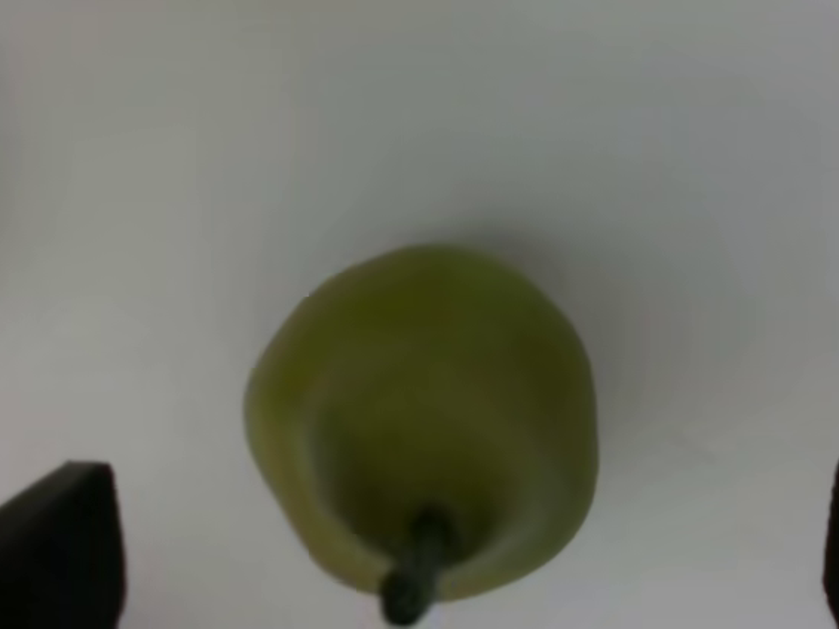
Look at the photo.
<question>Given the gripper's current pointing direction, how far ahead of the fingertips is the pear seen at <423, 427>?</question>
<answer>0.021 m.</answer>
